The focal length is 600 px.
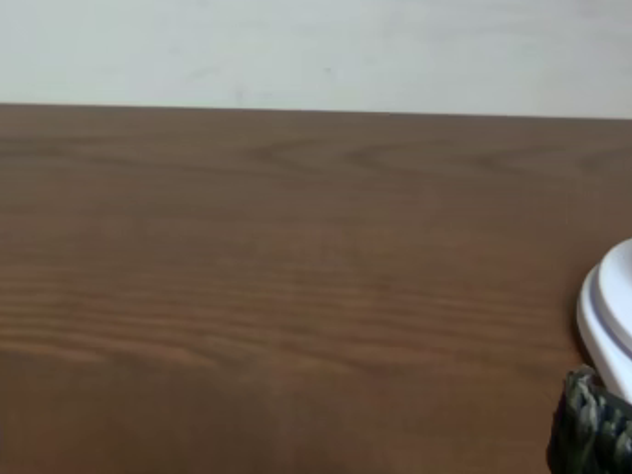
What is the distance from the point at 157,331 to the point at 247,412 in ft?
0.249

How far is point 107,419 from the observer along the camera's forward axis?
284 mm

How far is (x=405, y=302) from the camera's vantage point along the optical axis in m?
0.367

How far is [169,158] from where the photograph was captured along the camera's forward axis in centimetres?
50.0

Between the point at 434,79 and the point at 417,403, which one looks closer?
the point at 417,403

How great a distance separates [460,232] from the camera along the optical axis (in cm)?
43.2

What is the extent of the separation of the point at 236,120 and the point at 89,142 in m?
0.139

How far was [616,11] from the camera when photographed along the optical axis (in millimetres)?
562

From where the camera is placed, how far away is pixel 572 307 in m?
0.374

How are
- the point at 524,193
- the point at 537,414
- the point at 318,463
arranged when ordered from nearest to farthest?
1. the point at 318,463
2. the point at 537,414
3. the point at 524,193

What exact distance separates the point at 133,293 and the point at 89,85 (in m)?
0.316

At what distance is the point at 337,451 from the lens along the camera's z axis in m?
0.280

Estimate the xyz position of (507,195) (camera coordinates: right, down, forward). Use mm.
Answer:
(150, -33, 478)

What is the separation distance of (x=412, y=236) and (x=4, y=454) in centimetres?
28.0

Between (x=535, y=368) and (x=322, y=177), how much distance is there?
22.6 cm

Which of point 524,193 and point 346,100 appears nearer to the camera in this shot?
point 524,193

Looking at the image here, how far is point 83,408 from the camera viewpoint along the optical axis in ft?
0.943

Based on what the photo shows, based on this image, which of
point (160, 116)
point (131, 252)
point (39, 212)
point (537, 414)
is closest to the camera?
point (537, 414)

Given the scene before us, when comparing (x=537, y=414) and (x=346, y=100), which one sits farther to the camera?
(x=346, y=100)

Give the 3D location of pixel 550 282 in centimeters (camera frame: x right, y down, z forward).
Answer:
(14.9, 2.8, 39.3)

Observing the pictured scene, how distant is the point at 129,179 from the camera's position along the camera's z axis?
46.7 centimetres

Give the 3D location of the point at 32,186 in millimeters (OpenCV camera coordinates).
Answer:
(-222, -39, 451)

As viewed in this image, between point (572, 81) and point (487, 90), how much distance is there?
0.272ft
